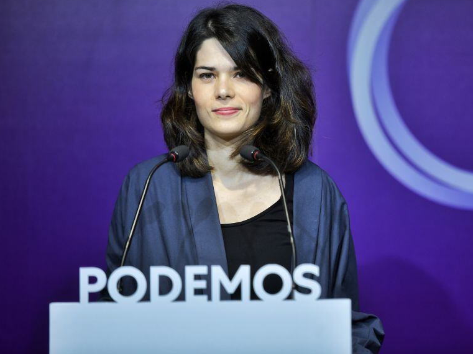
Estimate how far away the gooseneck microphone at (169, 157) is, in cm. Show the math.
Edges: (187, 147), (120, 262)
Physical span parallel to the image plane ≈ 22.6 cm
Apparent span = √((187 − 120)² + (262 − 147)²) = 133 px
Focal length ≈ 3240 px
Distance from the camera = focal length × physical span / apparent span = 3240 × 22.6 / 133 = 550.6 cm
